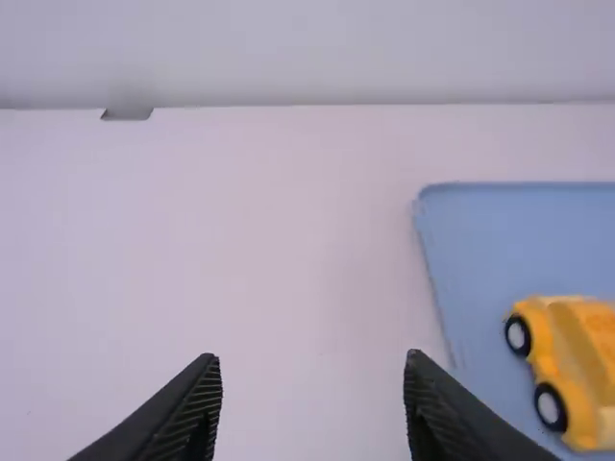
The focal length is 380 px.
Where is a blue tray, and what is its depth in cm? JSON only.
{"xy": [479, 230], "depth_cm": 35.1}
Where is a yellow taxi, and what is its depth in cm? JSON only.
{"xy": [567, 370], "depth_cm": 23.0}
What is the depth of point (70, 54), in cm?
48.4
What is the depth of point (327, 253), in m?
0.341
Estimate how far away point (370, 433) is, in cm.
24.3
